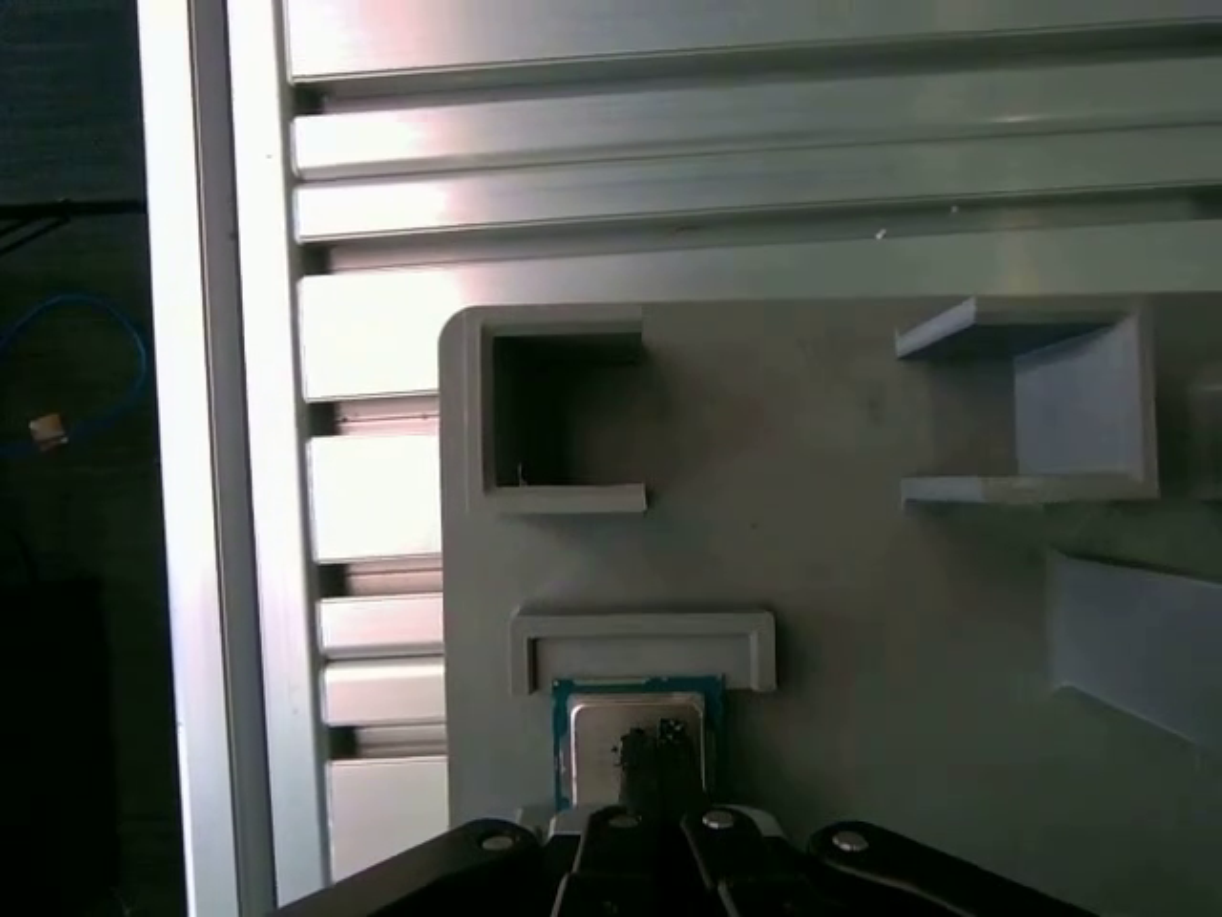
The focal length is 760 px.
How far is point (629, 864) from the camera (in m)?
0.095
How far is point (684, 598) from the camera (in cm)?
17.7
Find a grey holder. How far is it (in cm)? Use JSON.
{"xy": [1079, 362], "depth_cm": 15.1}
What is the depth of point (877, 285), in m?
0.183
